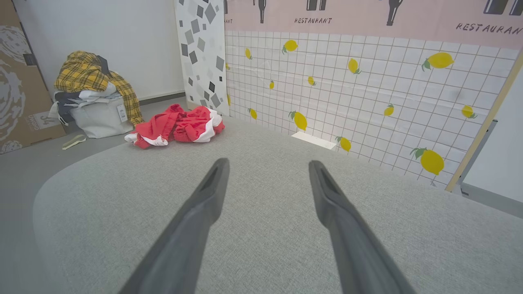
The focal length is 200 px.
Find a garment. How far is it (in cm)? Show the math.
Position in the image: (180, 125)
Edges: (136, 128), (221, 120)
Size in pixels = √((221 − 136)² + (128 − 120)²) = 85 px
Physical size ≈ 19.1 cm
Distance = focal length × physical size ÷ size in pixels = 200 × 19.1 ÷ 85 = 44.9 cm
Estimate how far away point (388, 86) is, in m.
0.757
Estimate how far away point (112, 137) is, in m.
1.308
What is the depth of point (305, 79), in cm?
96.0
